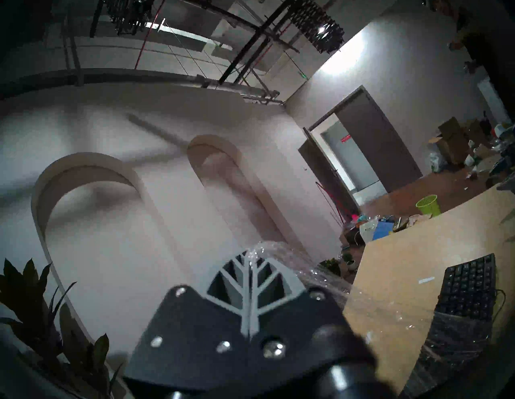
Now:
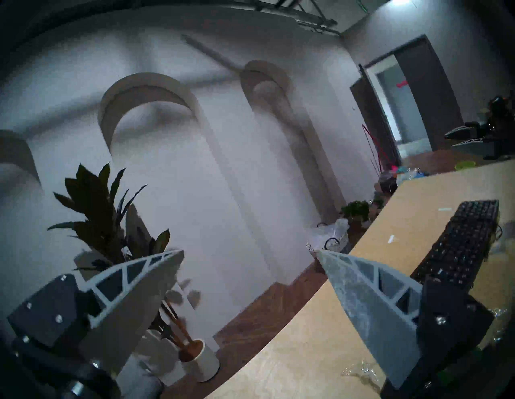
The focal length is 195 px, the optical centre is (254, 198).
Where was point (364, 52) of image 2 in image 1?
[307, 116]
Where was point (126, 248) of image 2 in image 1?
[62, 355]
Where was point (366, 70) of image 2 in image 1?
[311, 132]
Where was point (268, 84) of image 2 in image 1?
[218, 156]
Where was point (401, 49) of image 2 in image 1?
[341, 106]
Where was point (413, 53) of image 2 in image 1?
[353, 106]
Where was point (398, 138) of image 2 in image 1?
[352, 188]
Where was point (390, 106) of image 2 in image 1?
[338, 160]
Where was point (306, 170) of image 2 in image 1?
[267, 235]
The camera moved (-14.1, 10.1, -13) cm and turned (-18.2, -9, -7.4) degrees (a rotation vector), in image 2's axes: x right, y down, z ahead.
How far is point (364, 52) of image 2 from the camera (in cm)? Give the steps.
Same point in image 1: (307, 116)
Lens distortion: too large to triangulate
Depth ≈ 362.0 cm
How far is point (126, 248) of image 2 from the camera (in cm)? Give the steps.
Same point in image 1: (62, 355)
Lens distortion: too large to triangulate
Depth ≈ 111.5 cm
